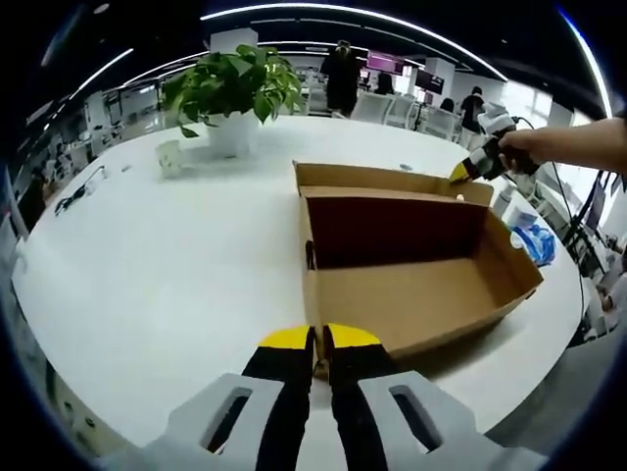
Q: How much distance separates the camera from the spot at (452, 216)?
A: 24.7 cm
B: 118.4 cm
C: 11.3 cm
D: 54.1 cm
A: A
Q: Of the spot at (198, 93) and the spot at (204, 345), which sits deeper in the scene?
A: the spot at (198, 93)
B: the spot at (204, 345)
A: A
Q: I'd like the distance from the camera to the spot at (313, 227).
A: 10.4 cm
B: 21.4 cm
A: B
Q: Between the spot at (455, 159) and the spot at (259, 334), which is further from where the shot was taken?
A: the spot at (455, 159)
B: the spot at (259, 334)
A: A
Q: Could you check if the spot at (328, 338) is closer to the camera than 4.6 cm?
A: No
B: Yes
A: A
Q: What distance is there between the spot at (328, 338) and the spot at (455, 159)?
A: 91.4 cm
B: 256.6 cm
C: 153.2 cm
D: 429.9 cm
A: A
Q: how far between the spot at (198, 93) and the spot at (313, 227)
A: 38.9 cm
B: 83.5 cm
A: A
